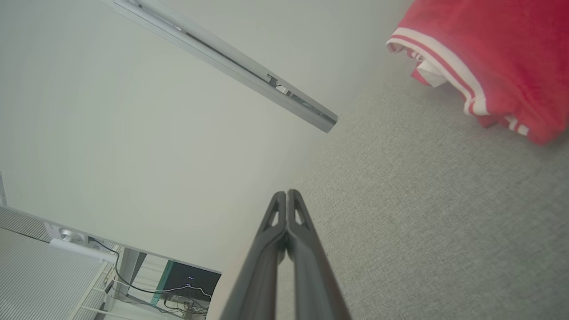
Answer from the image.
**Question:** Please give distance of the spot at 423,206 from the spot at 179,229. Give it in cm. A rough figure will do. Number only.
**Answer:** 106

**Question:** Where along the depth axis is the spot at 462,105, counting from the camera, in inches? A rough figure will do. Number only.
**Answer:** 7

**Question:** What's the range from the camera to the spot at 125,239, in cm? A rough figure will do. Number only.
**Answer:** 103

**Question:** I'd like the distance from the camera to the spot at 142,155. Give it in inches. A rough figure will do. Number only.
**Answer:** 32

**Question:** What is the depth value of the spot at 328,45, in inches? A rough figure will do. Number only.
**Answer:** 24

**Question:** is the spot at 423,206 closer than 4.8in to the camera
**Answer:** Nope.

